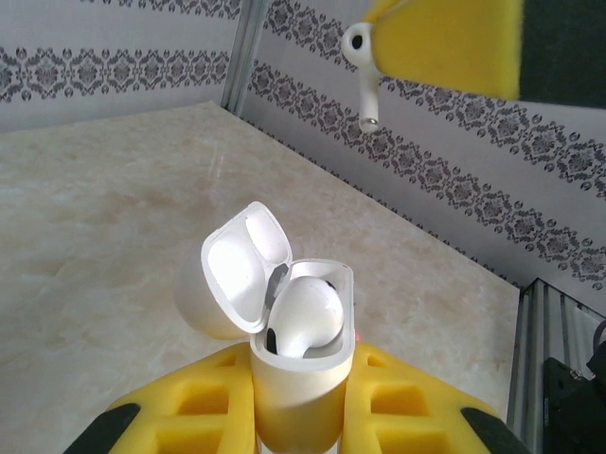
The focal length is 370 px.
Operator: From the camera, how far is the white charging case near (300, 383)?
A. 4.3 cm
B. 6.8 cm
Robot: B
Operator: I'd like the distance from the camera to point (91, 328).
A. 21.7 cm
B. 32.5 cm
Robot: B
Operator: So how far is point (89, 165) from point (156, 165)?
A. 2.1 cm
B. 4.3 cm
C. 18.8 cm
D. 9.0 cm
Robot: D
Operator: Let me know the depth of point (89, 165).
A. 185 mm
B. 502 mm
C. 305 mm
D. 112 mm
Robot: B
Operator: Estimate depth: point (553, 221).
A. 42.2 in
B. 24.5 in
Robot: B
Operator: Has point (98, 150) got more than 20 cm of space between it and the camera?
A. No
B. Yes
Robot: B
